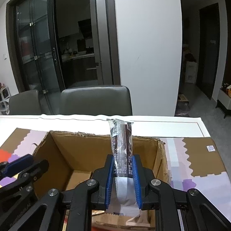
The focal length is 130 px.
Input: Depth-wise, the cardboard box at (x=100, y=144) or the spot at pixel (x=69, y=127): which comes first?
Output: the cardboard box at (x=100, y=144)
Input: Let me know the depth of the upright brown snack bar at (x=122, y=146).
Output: 117 mm
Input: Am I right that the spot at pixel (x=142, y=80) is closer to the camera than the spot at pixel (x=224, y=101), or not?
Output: yep
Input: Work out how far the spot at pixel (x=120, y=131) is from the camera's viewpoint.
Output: 127 mm
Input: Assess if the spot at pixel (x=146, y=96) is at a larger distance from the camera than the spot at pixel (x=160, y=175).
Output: yep
